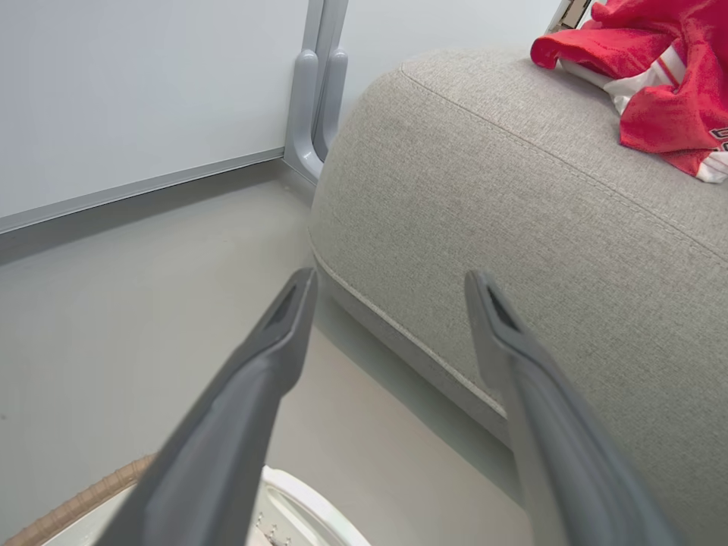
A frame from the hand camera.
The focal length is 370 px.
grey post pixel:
[315, 98]
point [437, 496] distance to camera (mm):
388
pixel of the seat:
[577, 228]
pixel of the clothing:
[698, 69]
